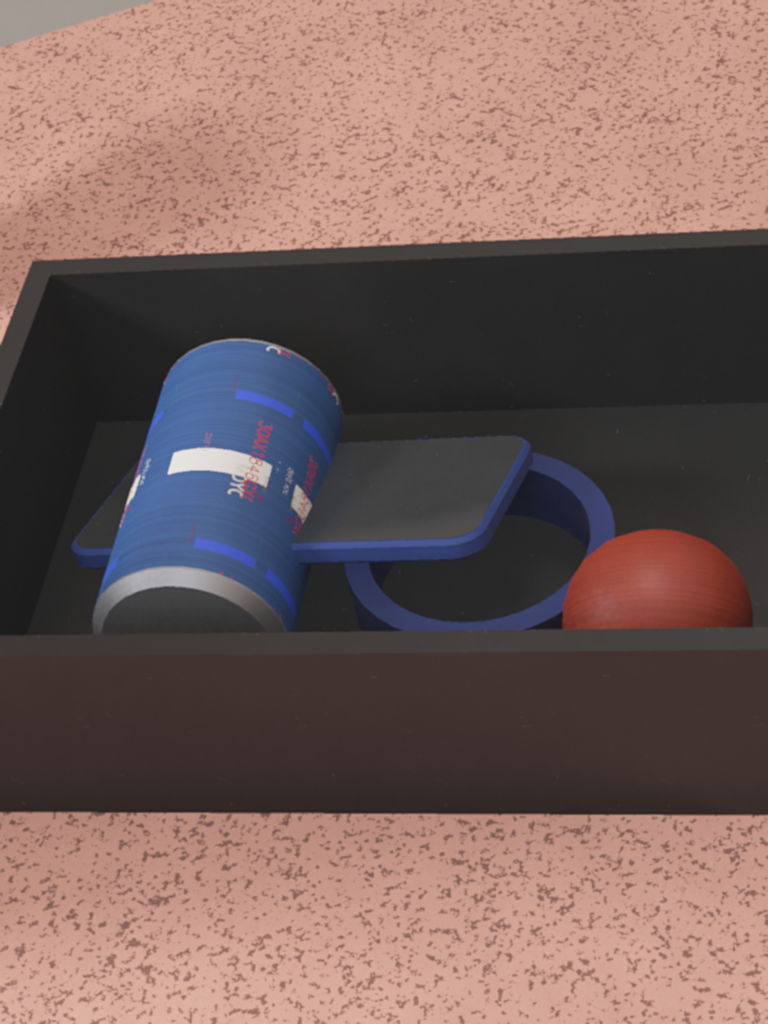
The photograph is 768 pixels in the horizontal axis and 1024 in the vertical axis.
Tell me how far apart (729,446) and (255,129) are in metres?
0.305

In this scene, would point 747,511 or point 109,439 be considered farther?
point 109,439

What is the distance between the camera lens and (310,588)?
92.1cm

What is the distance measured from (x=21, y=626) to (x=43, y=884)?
0.368 feet

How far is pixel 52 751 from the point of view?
0.846 m

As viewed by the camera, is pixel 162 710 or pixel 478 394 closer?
pixel 162 710

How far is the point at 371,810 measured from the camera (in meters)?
0.843

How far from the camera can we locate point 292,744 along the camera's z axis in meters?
0.826

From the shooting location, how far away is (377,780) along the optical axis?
832 millimetres

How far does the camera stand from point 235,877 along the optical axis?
0.835 metres

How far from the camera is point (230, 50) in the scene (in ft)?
3.903

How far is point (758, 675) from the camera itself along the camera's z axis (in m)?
0.774

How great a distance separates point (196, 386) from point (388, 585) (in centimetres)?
9.6

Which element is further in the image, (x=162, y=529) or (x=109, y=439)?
(x=109, y=439)

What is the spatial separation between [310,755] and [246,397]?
139 millimetres

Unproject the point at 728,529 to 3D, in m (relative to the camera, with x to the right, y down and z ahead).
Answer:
(0.119, 0.006, 0.908)

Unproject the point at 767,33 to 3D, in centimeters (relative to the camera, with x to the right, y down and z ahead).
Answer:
(16.4, -20.5, 112.8)
